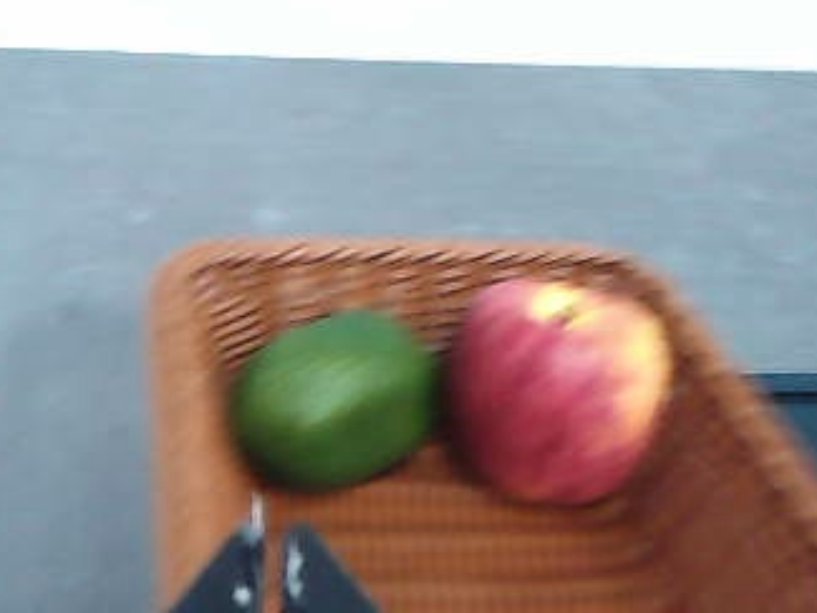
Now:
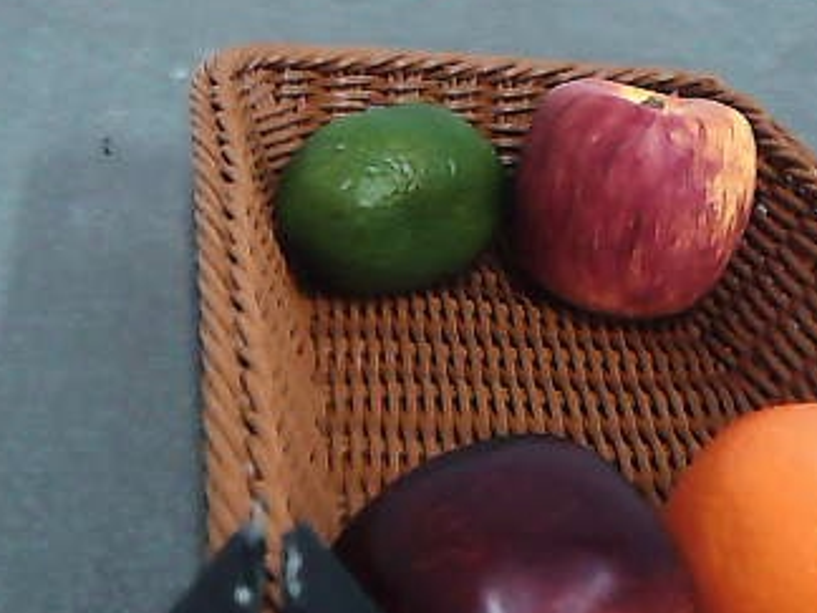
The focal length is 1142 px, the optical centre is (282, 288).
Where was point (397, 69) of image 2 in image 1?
[342, 258]
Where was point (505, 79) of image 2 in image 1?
[440, 263]
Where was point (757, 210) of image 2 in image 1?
[666, 406]
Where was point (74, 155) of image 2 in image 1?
[43, 324]
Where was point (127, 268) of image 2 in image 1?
[96, 457]
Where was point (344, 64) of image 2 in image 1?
[293, 256]
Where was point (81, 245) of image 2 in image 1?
[53, 432]
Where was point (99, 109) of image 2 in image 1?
[66, 267]
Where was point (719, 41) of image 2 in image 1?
[654, 143]
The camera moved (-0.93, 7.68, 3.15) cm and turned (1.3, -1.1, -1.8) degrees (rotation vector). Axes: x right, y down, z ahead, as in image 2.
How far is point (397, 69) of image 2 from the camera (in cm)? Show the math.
Same point in image 1: (342, 258)
Lens distortion: small
Without the rotation = (342, 258) rotated by (-1.3, 1.1, 1.8) degrees = (364, 286)
Shift in y = 286 - 69 = 217 px
Pixels from centre = 286 - 288 = -2 px
Depth = (focal length * move down - pixels from centre * move ahead) / shift = (1142 * 7.68 - (-2) * 3.15) / 217 = (8770.56 - (-6.3)) / 217 = 8776.86 / 217 = 40.4 cm
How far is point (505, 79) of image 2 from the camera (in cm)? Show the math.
Same point in image 1: (440, 263)
Lens distortion: small
Without the rotation = (440, 263) rotated by (-1.3, 1.1, 1.8) degrees = (463, 294)
Shift in y = 294 - 79 = 215 px
Pixels from centre = 294 - 288 = 6 px
Depth = (focal length * move down - pixels from centre * move ahead) / shift = (1142 * 7.68 - 6 * 3.15) / 215 = (8770.56 - 18.9) / 215 = 8751.66 / 215 = 40.7 cm
